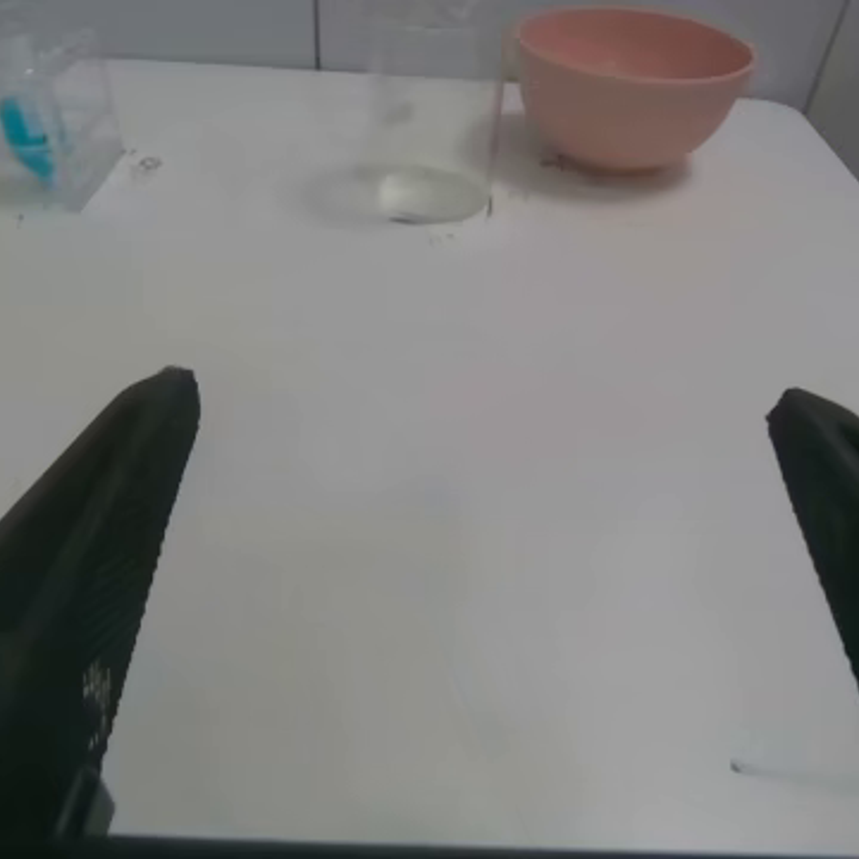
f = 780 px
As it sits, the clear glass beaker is 10 cm tall.
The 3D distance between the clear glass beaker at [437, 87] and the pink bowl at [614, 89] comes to 11 cm.
